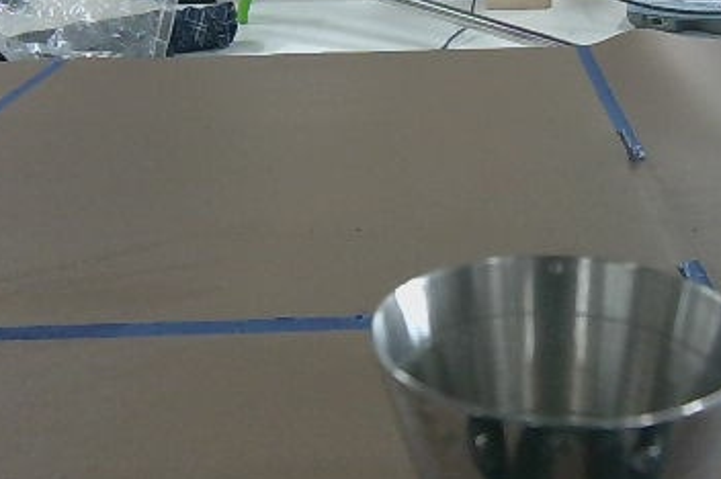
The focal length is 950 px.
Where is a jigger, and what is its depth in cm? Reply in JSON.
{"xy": [615, 447], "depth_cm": 16.2}
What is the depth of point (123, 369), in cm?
33.8
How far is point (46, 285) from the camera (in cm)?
39.8
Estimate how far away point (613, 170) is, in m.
0.501
